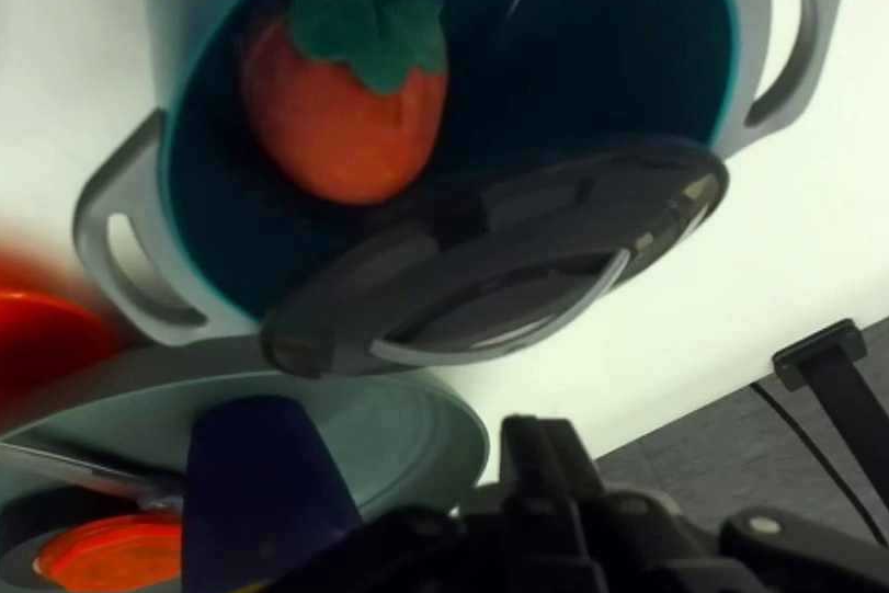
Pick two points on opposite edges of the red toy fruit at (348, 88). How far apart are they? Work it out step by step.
Real size ~ 4.8 cm
Opposite edges: (240, 88), (447, 88)
Size in pixels = 447 - 240 = 207 px
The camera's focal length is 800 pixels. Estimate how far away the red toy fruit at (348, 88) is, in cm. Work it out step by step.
Depth = focal length * real size / size in pixels = 800 * 4.8 / 207 = 18.6 cm
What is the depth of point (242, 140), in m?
0.204
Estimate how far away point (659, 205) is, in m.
0.159
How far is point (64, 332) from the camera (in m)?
0.270
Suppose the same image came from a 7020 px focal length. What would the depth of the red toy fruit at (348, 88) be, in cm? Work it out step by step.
Depth = focal length * real size / size in pixels = 7020 * 4.8 / 207 = 162.8 cm
